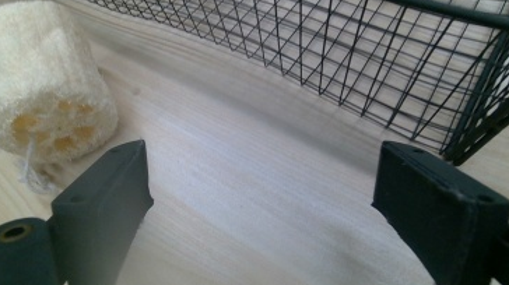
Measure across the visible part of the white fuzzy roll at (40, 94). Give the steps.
True span ≈ 8.8 cm
Edges: (3, 5), (68, 158)
Span in the image = sqrt((68 - 3)^2 + (158 - 5)^2) = 166 px
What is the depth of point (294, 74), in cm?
18.3
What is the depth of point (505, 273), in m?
0.062
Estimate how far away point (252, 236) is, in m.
0.142
